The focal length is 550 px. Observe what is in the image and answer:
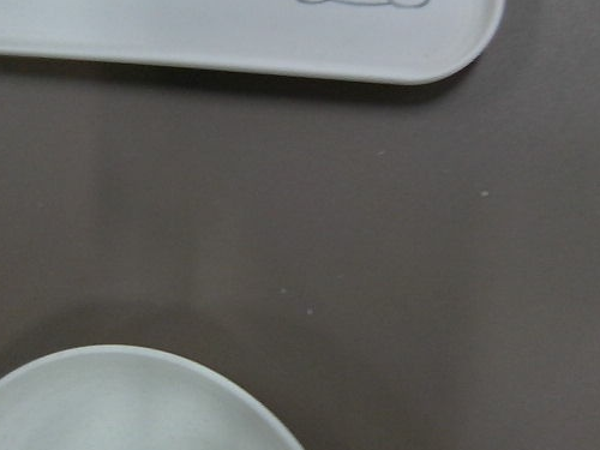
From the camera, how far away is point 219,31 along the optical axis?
253 millimetres

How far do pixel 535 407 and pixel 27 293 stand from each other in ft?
0.767

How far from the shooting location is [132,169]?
26.0 cm

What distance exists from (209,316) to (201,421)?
0.148 feet

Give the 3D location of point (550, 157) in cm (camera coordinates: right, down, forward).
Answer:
(10.2, -2.7, 22.6)

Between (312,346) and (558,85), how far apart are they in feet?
0.490

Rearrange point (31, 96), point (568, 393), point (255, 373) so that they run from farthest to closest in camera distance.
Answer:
point (31, 96) → point (255, 373) → point (568, 393)

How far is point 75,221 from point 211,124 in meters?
0.081

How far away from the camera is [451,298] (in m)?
0.232

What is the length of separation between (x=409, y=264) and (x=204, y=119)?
4.45 inches

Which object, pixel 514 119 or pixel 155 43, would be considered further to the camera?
pixel 155 43

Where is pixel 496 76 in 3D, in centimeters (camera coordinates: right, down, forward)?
(8.2, -6.2, 23.0)

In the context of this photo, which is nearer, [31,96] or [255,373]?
[255,373]

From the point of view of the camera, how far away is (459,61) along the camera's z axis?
0.229 metres

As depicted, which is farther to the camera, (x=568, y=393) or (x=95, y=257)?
(x=95, y=257)

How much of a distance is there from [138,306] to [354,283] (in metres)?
0.101

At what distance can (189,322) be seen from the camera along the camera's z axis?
25.3 centimetres

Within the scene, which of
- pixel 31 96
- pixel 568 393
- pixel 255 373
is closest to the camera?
pixel 568 393

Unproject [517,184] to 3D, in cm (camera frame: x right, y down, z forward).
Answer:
(8.9, -1.7, 22.8)

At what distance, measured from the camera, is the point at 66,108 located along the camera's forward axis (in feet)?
0.878

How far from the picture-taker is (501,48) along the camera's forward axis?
230mm

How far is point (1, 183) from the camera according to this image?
273 mm

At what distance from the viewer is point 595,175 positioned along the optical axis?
0.222m
